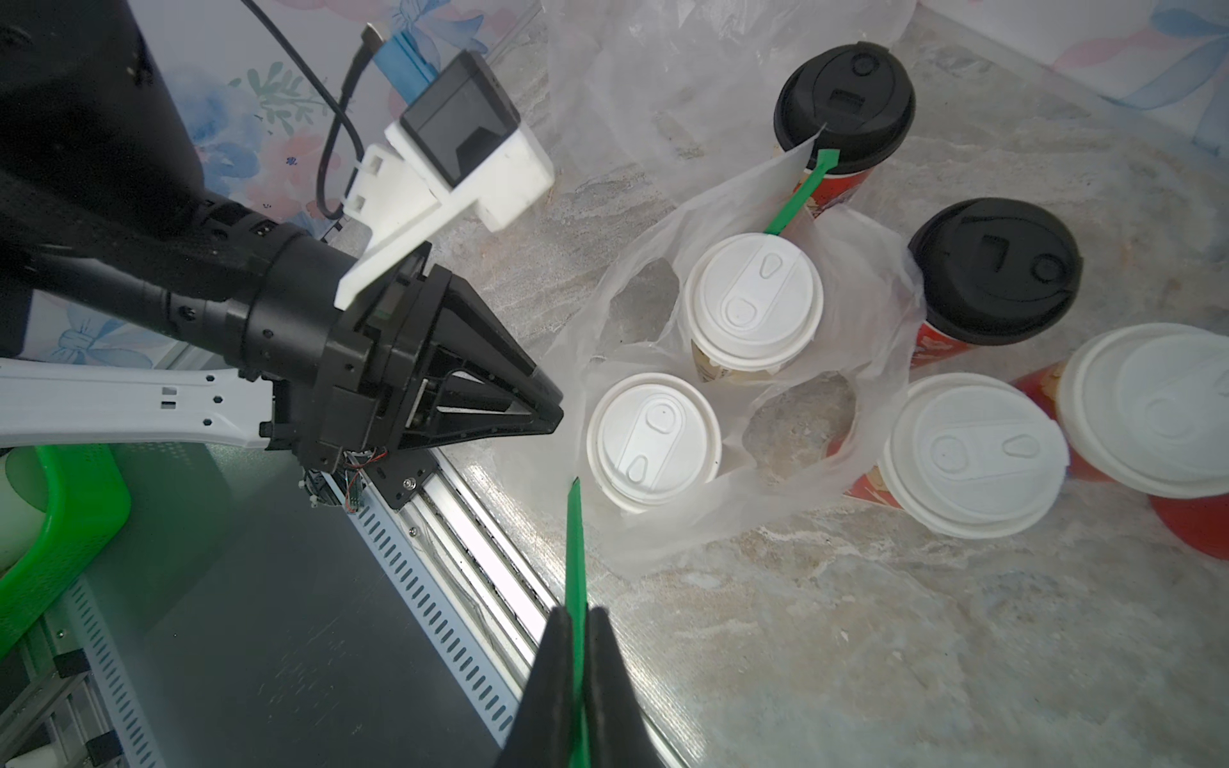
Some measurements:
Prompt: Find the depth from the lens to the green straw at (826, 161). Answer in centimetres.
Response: 25.5 cm.

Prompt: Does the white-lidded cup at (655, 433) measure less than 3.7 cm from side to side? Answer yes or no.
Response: No.

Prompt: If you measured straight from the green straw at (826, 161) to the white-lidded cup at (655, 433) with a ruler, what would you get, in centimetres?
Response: 18.4 cm.

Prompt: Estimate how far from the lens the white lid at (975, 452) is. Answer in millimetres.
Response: 241 mm.

